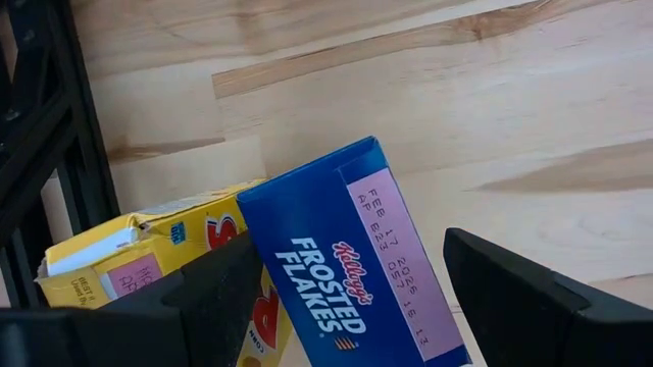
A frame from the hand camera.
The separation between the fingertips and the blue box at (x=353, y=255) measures 1.3 centimetres.
